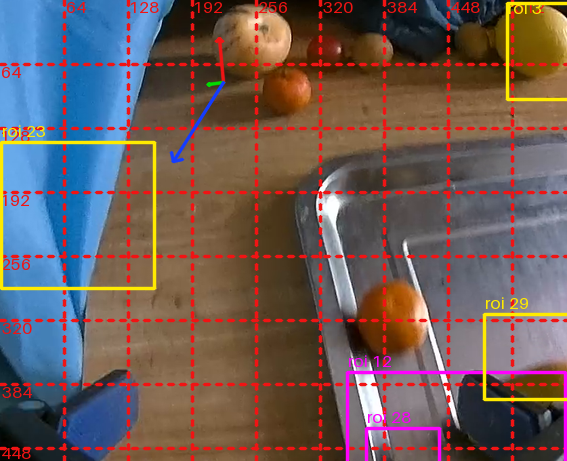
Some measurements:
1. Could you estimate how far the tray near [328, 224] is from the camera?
About 258 mm.
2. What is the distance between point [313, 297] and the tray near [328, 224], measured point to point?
About 46 mm.
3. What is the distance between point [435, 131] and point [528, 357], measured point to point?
About 151 mm.
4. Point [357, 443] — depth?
About 191 mm.
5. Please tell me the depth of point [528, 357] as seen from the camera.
About 222 mm.
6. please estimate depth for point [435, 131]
About 303 mm.
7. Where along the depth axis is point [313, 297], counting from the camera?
About 227 mm.
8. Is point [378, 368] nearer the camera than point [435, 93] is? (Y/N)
Y.
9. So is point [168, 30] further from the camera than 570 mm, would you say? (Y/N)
N.
